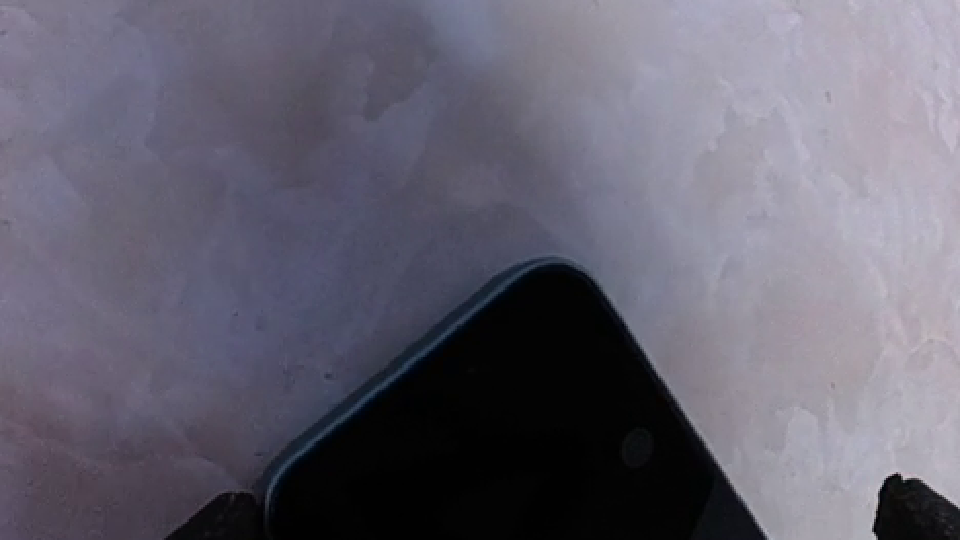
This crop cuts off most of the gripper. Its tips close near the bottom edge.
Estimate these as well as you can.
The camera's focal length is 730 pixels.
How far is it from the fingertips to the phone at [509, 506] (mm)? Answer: around 19 mm
